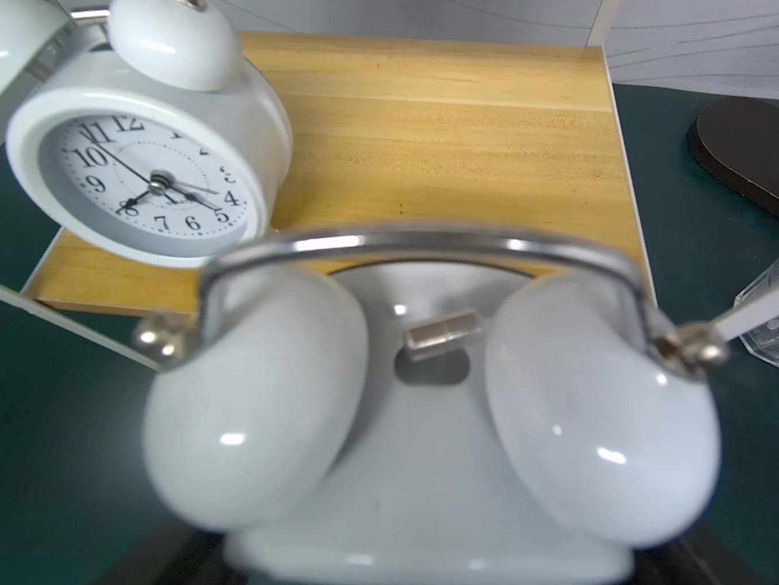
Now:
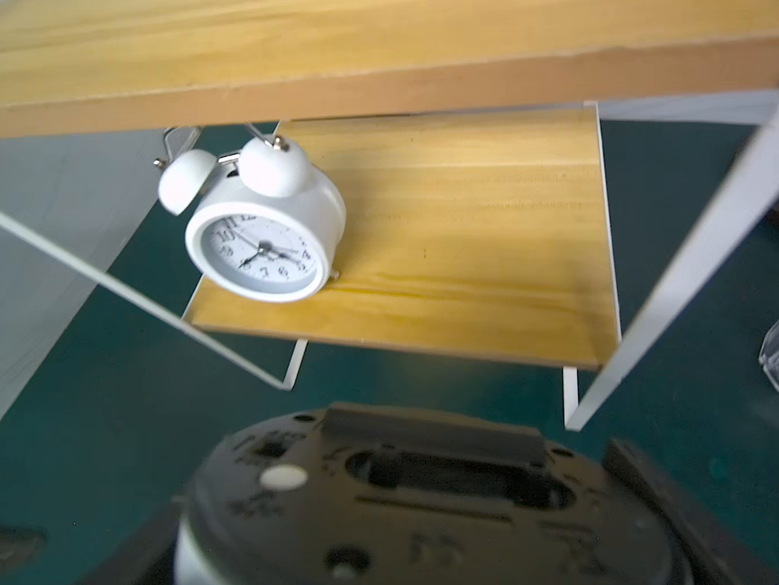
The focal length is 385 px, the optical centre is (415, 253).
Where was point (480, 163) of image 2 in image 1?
[464, 95]
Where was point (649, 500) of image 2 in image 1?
on the gripper
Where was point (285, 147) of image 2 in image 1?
[197, 3]
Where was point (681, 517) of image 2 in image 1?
on the gripper
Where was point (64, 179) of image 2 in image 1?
out of view
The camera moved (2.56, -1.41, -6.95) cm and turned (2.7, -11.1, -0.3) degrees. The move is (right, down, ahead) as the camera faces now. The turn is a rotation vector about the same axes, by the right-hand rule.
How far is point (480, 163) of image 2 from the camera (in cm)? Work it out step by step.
In image 1: (464, 95)
Lens distortion: small, but non-square pixels can throw off triangulation
Depth by eye: about 30.2 cm
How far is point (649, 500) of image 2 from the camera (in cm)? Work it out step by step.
In image 1: it moves with the camera, so can't triangulate
Depth by eye: about 7.7 cm
